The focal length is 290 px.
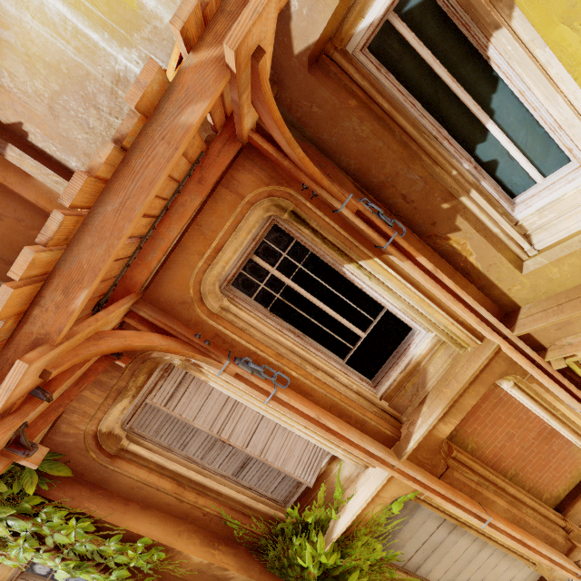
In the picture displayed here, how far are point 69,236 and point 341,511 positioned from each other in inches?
187

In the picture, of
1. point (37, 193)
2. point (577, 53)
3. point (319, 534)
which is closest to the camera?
point (577, 53)

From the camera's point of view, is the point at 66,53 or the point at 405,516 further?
the point at 405,516

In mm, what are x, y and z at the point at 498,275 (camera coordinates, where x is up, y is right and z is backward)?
(181, 2514, -3506)

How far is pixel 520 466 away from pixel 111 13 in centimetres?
838

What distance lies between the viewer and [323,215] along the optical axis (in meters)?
3.23

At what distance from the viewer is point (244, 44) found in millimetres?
1369

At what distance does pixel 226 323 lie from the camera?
3.40 m

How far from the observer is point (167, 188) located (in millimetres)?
2473

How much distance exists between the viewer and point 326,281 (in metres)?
3.89

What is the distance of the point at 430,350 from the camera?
13.5ft

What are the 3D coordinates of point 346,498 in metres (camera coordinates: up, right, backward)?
(-3.03, 0.81, -4.23)

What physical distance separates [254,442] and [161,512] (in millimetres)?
1483

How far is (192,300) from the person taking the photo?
128 inches

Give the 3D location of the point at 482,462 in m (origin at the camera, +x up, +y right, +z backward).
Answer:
(-2.91, 3.25, -4.91)

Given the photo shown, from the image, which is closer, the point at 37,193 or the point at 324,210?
the point at 324,210

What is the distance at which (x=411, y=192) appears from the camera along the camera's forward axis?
123 inches

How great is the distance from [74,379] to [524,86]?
4599 mm

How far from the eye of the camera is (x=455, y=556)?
5.03 metres

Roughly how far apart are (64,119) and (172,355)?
3333 millimetres

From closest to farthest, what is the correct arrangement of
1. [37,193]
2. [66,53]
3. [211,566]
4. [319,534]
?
[66,53] < [211,566] < [319,534] < [37,193]

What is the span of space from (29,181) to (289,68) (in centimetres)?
451

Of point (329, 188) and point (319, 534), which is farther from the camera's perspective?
point (319, 534)
